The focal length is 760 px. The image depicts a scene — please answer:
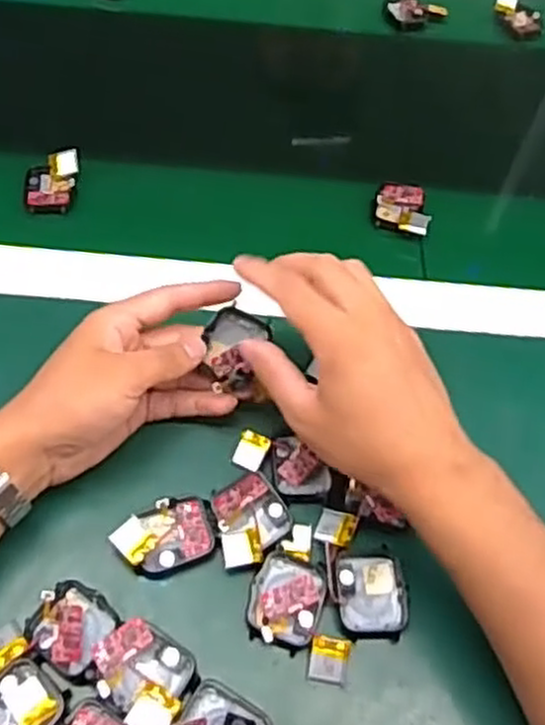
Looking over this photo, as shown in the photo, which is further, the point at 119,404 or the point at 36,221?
the point at 36,221

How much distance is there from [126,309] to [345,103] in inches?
31.83

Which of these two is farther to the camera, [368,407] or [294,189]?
[294,189]

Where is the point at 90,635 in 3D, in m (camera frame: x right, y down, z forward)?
(-0.094, 0.138, 0.407)

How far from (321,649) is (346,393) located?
0.443ft

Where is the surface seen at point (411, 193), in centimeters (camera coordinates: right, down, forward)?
(10.8, -13.3, 58.0)

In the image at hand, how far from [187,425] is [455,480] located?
17.0 cm

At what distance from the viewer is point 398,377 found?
0.38m

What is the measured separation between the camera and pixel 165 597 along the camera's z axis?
1.411 feet

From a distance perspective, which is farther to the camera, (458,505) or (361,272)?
(361,272)

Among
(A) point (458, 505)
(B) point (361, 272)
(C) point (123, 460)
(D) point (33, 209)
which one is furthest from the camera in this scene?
(D) point (33, 209)

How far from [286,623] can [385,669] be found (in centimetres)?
5.5

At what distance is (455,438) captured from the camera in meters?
0.39

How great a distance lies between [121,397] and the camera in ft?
1.32

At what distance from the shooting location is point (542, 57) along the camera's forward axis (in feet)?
2.93

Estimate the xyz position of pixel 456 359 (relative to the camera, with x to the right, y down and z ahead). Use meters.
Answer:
(0.123, -0.004, 0.518)

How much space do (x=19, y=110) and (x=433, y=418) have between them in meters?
1.11

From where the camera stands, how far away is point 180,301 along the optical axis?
0.44 meters

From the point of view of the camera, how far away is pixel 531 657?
0.36m

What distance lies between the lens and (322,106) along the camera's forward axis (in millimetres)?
1133

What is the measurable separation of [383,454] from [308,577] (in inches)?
3.55

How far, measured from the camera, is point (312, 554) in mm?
440

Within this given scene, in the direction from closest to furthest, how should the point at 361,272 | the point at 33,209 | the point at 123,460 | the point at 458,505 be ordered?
the point at 458,505
the point at 361,272
the point at 123,460
the point at 33,209
